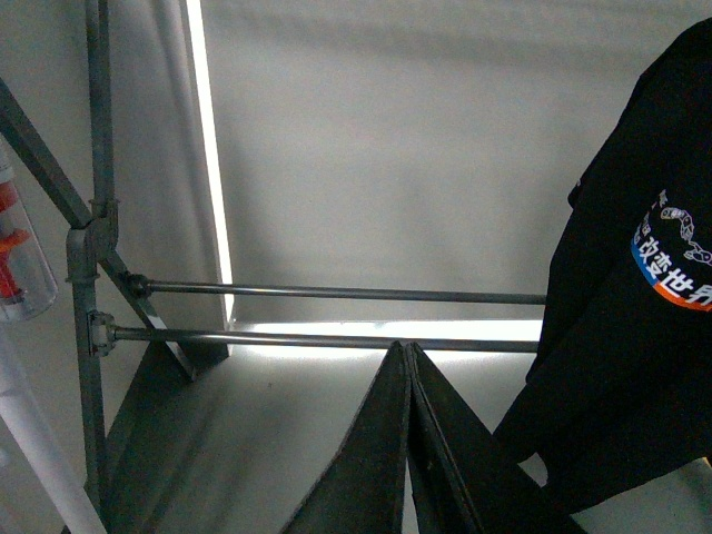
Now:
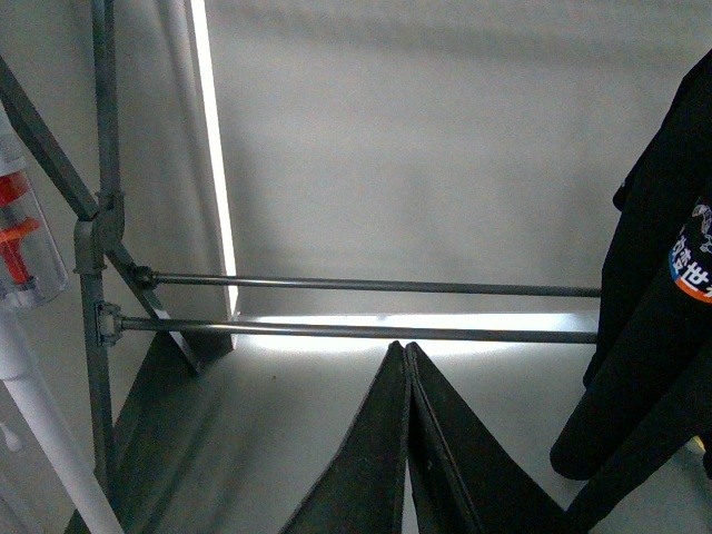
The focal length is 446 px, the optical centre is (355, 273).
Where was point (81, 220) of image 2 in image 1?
[74, 229]
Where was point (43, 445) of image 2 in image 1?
[32, 462]
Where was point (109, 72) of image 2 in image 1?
[103, 79]
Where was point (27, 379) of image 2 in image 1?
[15, 395]
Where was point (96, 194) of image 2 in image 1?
[89, 201]
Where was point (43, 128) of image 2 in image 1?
[35, 136]
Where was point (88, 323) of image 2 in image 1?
[80, 333]
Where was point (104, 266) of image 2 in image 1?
[96, 275]
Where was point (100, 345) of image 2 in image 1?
[92, 355]
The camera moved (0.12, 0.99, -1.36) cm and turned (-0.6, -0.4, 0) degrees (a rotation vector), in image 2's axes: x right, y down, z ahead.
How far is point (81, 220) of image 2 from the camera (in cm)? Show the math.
Same point in image 1: (74, 229)
Lens distortion: small
Without the rotation = (74, 229) rotated by (0.6, 0.4, 0) degrees = (78, 224)
Disparity in y = 224 − 220 = 4 px, too small to triangulate
Depth ≈ 81.7 cm
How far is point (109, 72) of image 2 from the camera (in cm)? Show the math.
Same point in image 1: (103, 79)
Lens distortion: small
Without the rotation = (103, 79) rotated by (0.6, 0.4, 0) degrees = (106, 74)
Disparity in x = 106 − 109 = -3 px, too small to triangulate
Depth ≈ 81.1 cm
